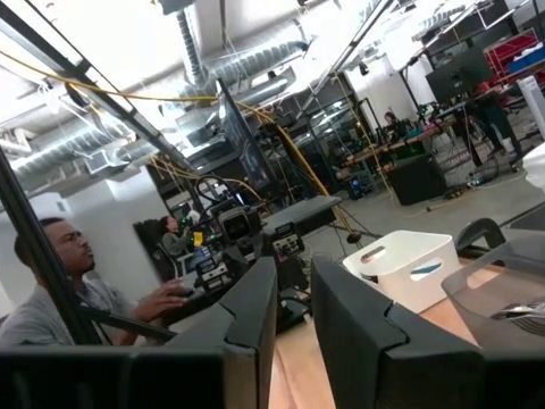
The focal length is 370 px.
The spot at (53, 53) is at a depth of 2.44 m.
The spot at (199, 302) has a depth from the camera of 1.20 m.
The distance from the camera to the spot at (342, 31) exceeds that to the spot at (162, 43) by 1.22 m.
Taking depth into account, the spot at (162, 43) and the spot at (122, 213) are 2.54 m apart.
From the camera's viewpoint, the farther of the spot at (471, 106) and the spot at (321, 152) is the spot at (321, 152).
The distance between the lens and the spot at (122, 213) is 5.14 m.
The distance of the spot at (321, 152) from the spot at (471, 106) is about 2.03 m.
